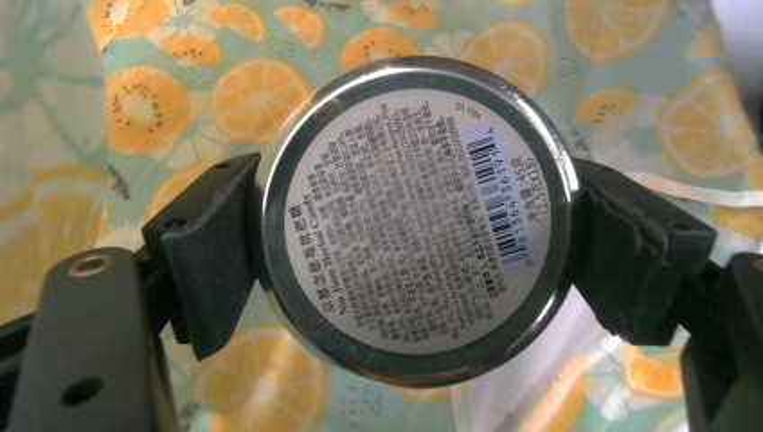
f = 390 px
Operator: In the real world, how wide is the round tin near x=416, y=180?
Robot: roughly 6.1cm
